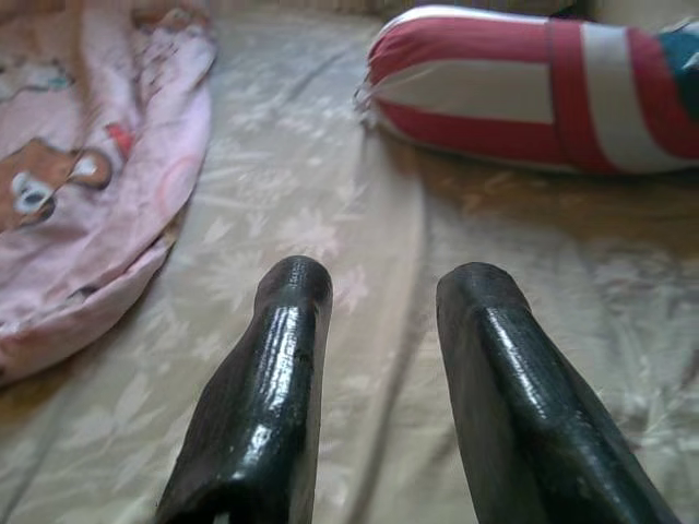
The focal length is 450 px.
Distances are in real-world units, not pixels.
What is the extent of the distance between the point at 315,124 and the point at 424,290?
37.8 cm

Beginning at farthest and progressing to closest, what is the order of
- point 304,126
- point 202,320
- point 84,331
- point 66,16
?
point 66,16
point 304,126
point 202,320
point 84,331

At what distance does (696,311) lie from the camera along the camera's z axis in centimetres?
52.0

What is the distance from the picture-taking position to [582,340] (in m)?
0.476

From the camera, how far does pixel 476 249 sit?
1.842 ft

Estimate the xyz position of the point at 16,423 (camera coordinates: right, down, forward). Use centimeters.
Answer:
(-27.7, 13.4, 36.5)

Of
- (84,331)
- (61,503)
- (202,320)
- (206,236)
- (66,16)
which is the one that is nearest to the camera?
(61,503)

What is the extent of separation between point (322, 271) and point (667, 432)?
0.463 meters

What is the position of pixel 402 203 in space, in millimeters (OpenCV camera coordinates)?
(71, -80, 609)

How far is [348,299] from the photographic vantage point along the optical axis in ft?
1.595

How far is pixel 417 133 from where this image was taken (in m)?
0.665

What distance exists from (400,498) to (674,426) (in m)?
0.276

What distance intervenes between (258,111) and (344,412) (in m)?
0.547

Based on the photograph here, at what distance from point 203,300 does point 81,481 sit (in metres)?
0.190

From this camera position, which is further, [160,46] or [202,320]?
[160,46]

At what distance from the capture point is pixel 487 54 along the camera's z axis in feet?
1.916

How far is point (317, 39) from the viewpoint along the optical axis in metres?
0.980

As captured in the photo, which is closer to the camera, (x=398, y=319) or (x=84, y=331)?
(x=84, y=331)

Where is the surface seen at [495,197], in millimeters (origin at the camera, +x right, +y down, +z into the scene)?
(211, -94, 641)

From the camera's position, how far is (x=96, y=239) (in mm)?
475

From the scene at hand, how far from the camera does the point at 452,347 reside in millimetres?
88

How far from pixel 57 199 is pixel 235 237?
0.202 meters

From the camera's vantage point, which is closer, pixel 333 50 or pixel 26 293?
pixel 26 293
